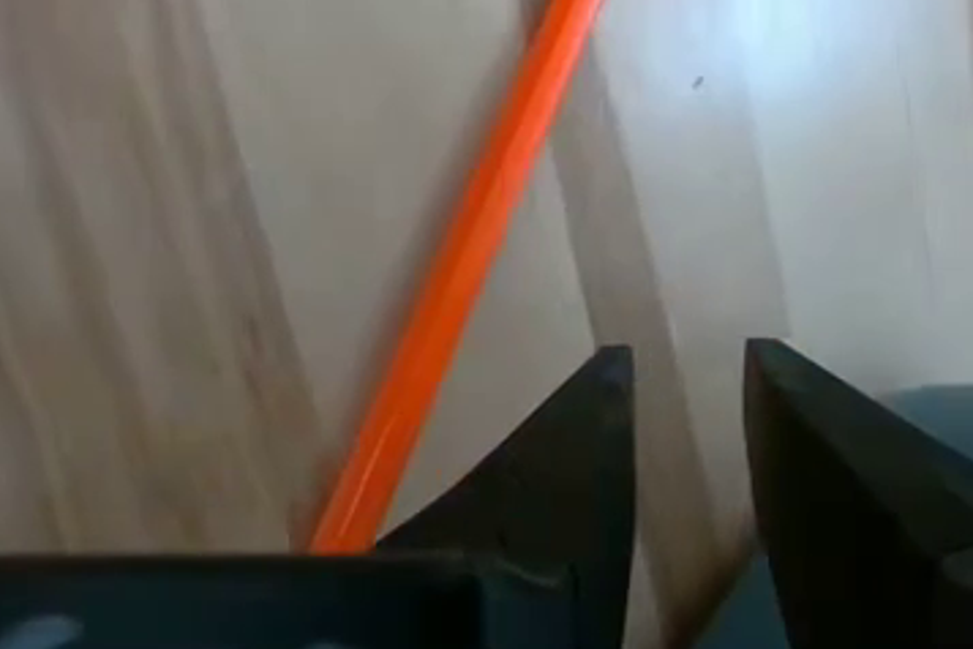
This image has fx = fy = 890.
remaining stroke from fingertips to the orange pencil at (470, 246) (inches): 0.8
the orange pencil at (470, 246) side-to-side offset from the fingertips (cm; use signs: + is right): -2.9
